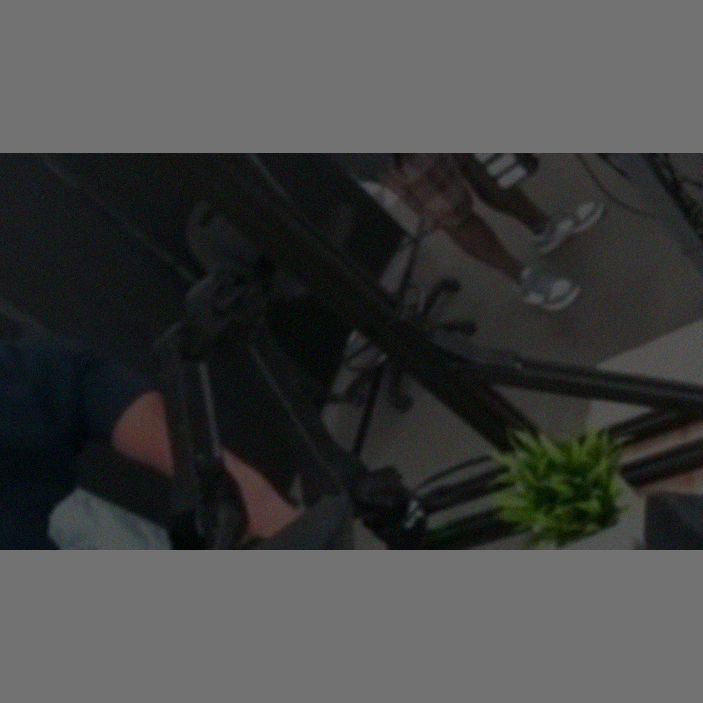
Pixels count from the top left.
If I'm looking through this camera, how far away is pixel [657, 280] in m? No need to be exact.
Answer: 2.2
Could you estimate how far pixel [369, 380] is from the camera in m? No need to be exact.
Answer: 3.4
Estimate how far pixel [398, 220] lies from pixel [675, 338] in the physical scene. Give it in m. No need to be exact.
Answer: 2.8
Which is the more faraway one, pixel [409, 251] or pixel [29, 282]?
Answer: pixel [409, 251]
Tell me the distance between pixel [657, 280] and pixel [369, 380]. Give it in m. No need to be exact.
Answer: 1.5
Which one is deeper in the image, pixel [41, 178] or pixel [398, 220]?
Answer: pixel [398, 220]
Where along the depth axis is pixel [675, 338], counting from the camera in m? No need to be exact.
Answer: 0.8
